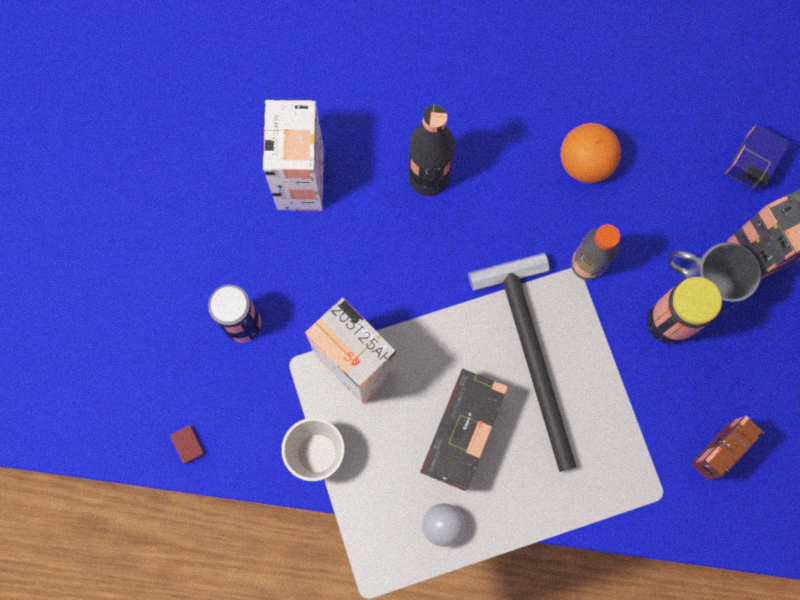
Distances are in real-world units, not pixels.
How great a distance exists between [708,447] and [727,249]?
269 mm

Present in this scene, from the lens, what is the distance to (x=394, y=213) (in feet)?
5.064

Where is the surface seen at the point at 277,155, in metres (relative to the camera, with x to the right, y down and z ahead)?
(-0.157, -0.185, 1.375)

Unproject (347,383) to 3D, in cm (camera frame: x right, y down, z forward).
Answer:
(-6.9, 11.0, 141.4)

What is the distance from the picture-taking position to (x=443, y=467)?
1393 mm

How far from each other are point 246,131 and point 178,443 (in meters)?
0.461

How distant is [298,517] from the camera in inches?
80.17

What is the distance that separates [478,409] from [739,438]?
1.123 feet

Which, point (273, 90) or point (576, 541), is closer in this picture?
point (576, 541)

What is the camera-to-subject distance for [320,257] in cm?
152.9

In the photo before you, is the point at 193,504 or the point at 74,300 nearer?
the point at 74,300

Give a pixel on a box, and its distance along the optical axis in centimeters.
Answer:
(727,448), 140.0 centimeters

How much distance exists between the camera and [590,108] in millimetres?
1580

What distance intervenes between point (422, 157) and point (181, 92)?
1.342 ft

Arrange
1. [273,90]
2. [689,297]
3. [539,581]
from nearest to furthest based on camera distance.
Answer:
[689,297]
[273,90]
[539,581]

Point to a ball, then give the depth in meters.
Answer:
[443,525], 1.392 meters

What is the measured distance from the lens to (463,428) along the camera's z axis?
1405 mm

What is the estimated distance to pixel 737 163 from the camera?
4.977 feet

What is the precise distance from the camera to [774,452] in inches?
58.00
